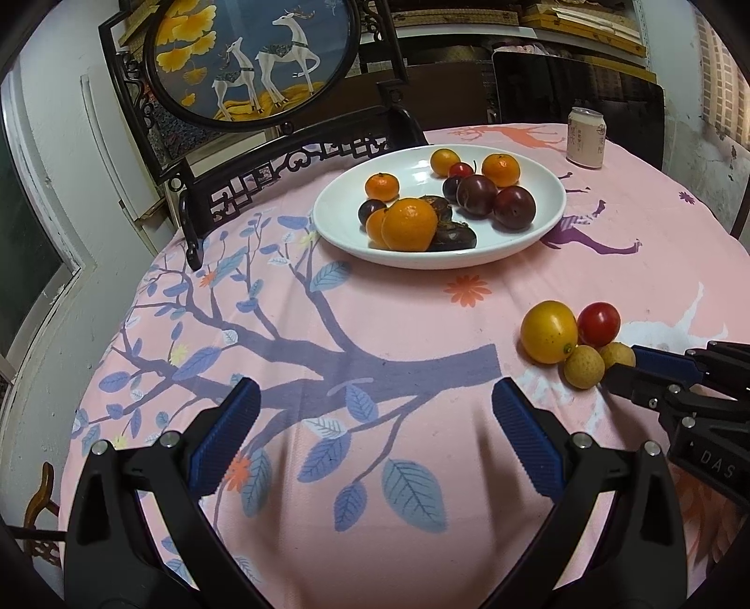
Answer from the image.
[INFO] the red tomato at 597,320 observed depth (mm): 136
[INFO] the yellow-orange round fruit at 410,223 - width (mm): 37
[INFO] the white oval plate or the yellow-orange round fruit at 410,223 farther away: white oval plate
